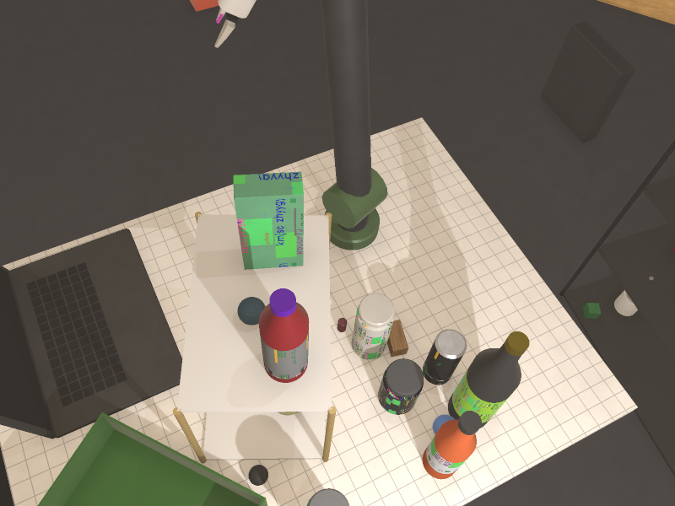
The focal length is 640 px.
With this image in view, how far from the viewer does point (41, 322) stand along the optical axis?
3.818ft

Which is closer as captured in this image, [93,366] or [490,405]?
[490,405]

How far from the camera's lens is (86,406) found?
1.09 metres

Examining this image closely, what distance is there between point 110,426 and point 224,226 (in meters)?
0.39

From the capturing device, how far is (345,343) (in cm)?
118.6

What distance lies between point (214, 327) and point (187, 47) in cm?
207.9

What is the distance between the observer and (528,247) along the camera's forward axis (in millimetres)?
2246

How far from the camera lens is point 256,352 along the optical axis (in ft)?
2.90

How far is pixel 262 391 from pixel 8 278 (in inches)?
24.91

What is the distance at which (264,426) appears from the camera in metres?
1.09

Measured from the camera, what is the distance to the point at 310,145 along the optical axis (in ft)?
8.00

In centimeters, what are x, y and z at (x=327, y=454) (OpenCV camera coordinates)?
(-1.6, 32.8, 103.4)

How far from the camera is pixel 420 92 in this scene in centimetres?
261.4

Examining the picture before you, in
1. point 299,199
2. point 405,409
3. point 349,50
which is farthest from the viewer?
point 405,409

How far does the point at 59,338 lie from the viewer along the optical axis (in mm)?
1150

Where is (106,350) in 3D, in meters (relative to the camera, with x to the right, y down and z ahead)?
(-0.413, 0.175, 1.142)

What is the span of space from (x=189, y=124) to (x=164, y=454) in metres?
1.66

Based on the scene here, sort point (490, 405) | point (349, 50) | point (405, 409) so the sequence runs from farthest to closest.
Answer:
point (405, 409) > point (490, 405) > point (349, 50)

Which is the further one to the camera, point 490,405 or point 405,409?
point 405,409

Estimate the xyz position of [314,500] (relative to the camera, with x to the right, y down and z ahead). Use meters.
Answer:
(-0.033, 0.349, 0.899)

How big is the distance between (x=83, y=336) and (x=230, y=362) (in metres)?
0.42

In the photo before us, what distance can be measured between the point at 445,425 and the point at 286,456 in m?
0.28

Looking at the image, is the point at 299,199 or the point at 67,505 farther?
the point at 67,505
